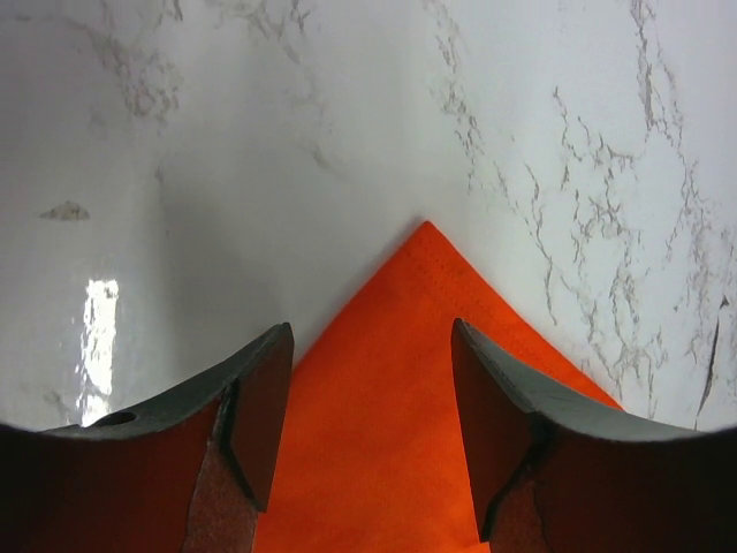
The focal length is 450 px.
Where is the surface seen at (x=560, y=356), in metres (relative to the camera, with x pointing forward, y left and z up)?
(0.197, -0.081, -0.034)

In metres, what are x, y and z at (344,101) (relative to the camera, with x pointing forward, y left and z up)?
(0.151, 0.010, 0.059)

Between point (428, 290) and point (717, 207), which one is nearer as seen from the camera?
point (428, 290)

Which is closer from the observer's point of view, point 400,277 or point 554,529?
point 554,529

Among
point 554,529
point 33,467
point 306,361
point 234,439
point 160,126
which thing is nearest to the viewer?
point 33,467

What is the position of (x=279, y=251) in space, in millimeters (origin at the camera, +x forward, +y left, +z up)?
(150, 32, 9)

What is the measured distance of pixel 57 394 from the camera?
13.3 cm

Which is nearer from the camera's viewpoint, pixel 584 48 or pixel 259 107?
pixel 259 107

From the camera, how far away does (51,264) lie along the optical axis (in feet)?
0.419

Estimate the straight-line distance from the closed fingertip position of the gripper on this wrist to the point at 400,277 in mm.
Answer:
28

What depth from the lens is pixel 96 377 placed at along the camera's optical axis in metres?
0.136

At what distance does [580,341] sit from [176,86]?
0.189 meters

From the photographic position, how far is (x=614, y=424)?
0.232 feet

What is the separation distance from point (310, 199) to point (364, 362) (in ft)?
0.200

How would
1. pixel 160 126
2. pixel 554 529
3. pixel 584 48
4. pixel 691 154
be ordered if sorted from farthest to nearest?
pixel 691 154
pixel 584 48
pixel 160 126
pixel 554 529

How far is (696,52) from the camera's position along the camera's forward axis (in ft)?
0.672

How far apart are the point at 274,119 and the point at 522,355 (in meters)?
0.134

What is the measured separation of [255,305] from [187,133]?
58 mm

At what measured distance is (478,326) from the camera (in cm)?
18.1

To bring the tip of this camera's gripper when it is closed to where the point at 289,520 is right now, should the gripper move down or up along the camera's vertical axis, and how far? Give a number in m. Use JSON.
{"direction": "down", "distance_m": 0.067}

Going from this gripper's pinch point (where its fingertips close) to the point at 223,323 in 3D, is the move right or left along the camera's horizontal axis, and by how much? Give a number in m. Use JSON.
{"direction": "left", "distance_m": 0.048}

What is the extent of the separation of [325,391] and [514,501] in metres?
0.087

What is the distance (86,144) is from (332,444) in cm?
12.3

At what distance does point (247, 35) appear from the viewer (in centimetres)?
13.8

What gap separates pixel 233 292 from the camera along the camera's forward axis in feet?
0.482

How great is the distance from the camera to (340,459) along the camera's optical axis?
16.3 centimetres

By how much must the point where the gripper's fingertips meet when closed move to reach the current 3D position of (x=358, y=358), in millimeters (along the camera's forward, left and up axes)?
(14, 4, -11)
